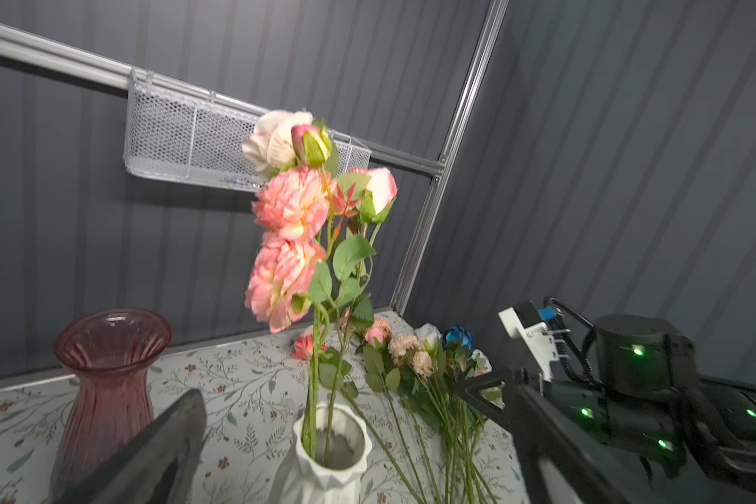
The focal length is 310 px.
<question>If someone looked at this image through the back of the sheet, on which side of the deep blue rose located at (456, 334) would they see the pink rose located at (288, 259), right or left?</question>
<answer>right</answer>
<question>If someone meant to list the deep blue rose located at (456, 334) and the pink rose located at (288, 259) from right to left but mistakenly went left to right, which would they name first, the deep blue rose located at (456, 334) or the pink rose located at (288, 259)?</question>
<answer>the pink rose</answer>
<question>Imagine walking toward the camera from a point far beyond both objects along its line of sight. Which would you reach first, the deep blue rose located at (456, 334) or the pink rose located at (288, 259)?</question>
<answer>the deep blue rose</answer>
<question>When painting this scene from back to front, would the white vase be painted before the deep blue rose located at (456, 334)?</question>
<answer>no</answer>
